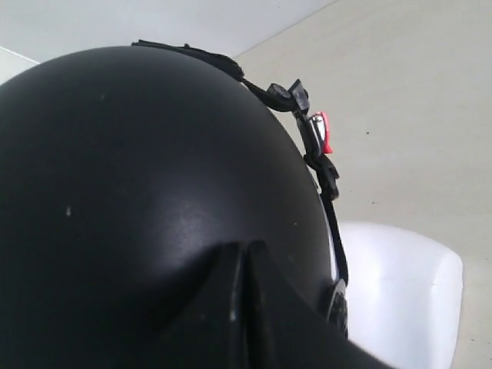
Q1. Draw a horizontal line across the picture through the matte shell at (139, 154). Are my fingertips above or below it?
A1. The fingertips appear below the matte shell at (139, 154) in the picture.

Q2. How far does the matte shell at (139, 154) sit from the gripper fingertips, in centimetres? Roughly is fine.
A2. Around 5 cm, I'd say.

